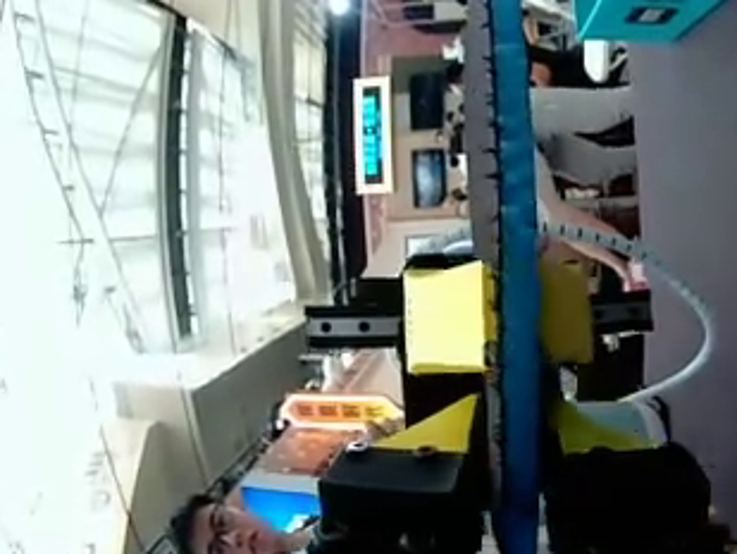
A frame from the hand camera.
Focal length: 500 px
Input: quick q: the point at x=246, y=340 under 10 m from the cam? (yes/no)
Output: yes
Input: whats closer to the camera the point at x=189, y=478 or the point at x=611, y=204
Output: point at x=611, y=204
Input: Find the depth of the point at x=254, y=194. [meters] Leave out the unit.
Output: 6.78
